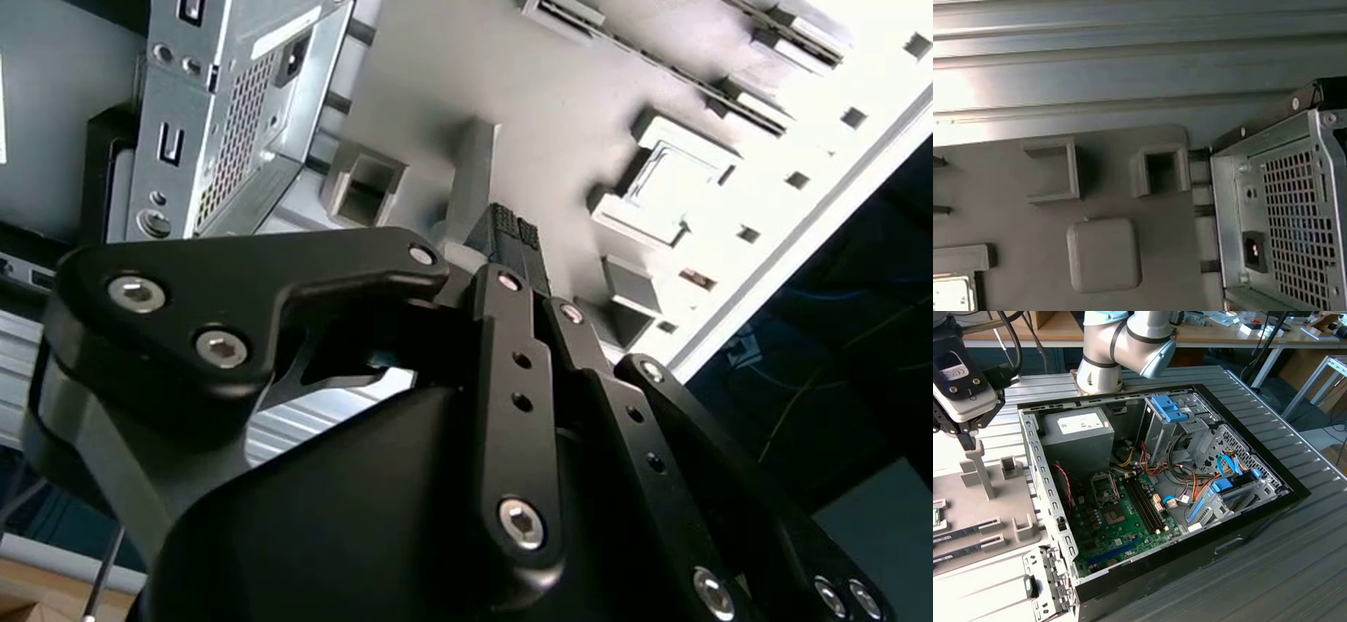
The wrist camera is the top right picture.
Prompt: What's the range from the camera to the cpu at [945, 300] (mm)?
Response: Around 305 millimetres.

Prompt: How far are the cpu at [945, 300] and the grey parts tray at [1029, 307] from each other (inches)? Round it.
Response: I get 2 inches.

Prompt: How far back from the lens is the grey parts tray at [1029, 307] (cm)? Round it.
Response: About 32 centimetres from the camera.

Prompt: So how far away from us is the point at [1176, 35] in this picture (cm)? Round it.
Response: About 36 centimetres from the camera.

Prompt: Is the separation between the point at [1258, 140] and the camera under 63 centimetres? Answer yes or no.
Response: yes

